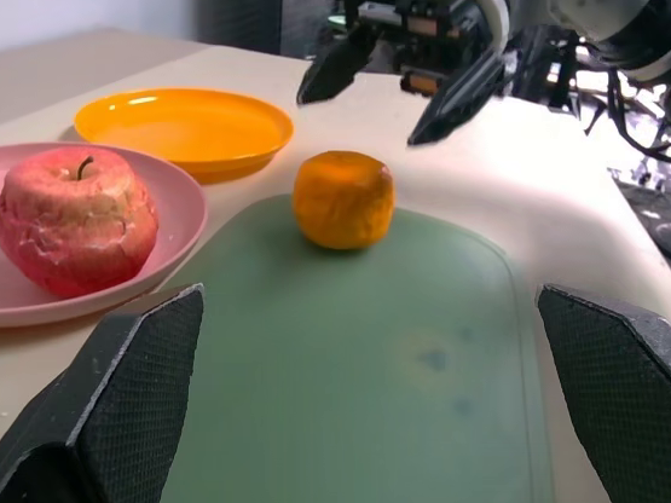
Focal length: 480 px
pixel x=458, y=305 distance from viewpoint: 29 centimetres.
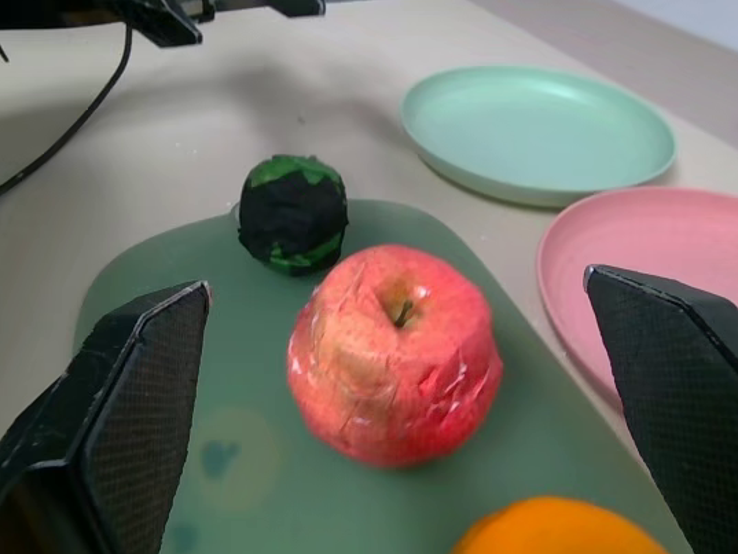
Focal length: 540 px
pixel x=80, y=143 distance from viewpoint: 40 centimetres.
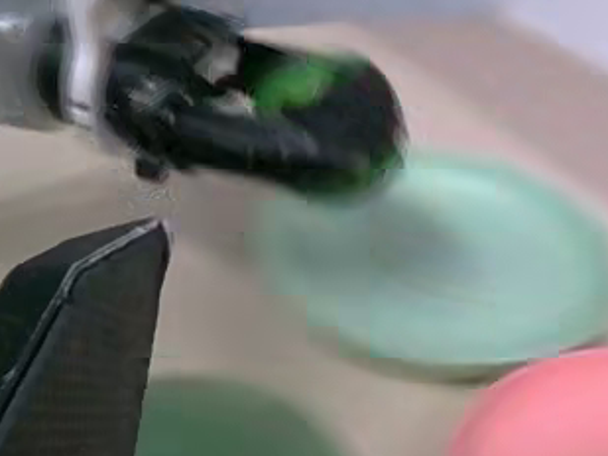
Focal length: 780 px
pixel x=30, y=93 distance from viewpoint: 34 centimetres.
